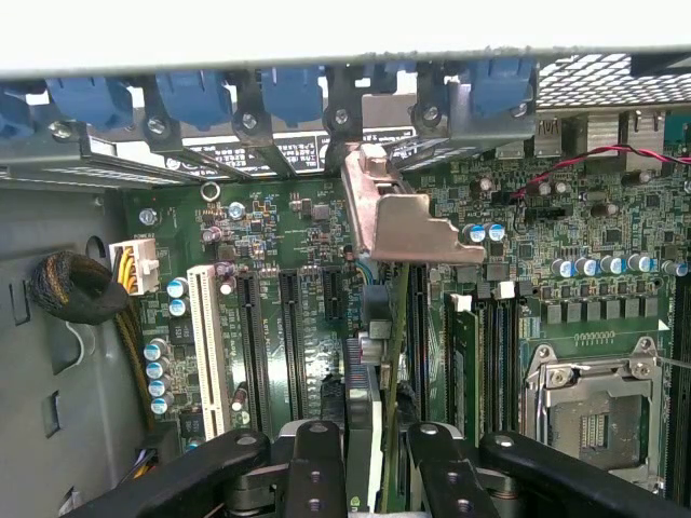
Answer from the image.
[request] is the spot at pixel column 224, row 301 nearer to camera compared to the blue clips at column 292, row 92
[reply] Nope
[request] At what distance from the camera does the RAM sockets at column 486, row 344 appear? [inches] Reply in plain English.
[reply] The RAM sockets at column 486, row 344 has a depth from the camera of 8.5 in.
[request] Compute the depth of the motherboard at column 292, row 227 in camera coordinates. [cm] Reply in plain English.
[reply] From where the picture was taken, the motherboard at column 292, row 227 is about 20.5 cm away.
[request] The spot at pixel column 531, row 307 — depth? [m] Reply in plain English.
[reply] The spot at pixel column 531, row 307 lies at roughly 0.217 m from the camera.
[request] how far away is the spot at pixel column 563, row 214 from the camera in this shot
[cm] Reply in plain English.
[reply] The spot at pixel column 563, row 214 is at a depth of 20.1 cm.
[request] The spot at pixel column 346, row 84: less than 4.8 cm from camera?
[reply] Nope
